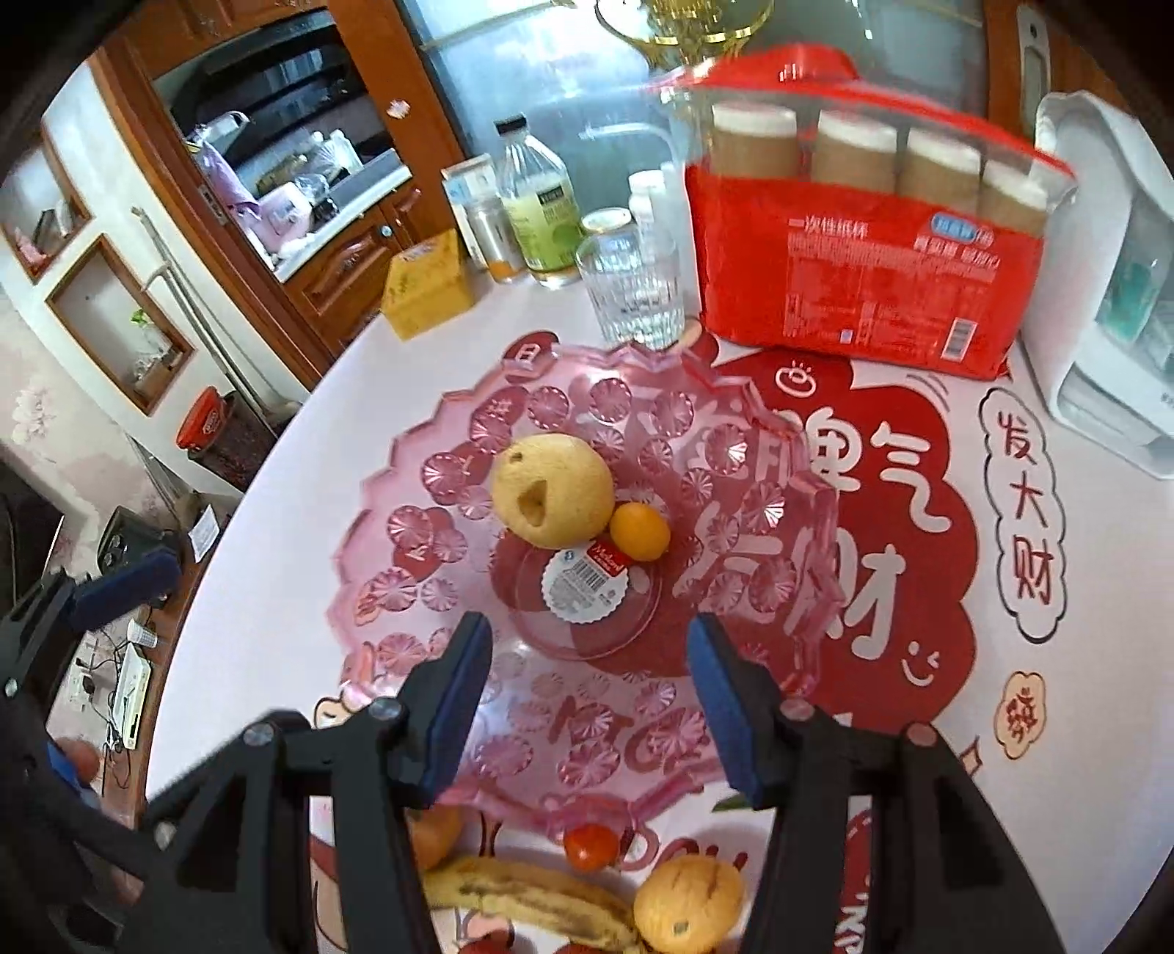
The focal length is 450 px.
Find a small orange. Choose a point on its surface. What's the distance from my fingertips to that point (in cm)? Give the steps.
Where the fingertips would meet: at (592, 628), depth ≈ 12.9 cm
Small orange: at (637, 528), depth ≈ 25.2 cm
Forward = object depth − fingertip depth = 25.2 − 12.9 = 12.3 cm
Right of the fingertips ≈ 2.7 cm
Down from the fingertips ≈ -2.3 cm
Total distance = √(forward² + right² + down²) = √(12.3² + 2.7² + (-2.3)²) = 12.8 cm
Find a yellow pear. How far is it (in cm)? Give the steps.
Location: (552, 488)
Edge pixels: (491, 491), (613, 491)
Size in pixels = 613 − 491 = 122 px
Physical size ≈ 7.1 cm
Depth = focal length × physical size ÷ size in pixels = 450 × 7.1 ÷ 122 = 26.2 cm
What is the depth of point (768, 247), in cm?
24.9
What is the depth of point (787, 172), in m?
0.202
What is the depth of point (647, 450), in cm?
28.4
